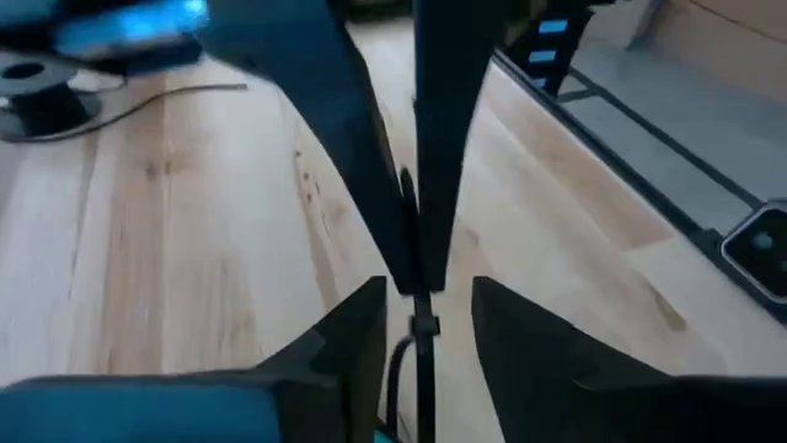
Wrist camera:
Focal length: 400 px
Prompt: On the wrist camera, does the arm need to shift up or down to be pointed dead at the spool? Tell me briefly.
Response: Needs to go up.

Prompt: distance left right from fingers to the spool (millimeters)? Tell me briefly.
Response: 271 mm to the left or so.

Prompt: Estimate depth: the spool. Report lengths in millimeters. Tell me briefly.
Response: Maybe 294 mm.

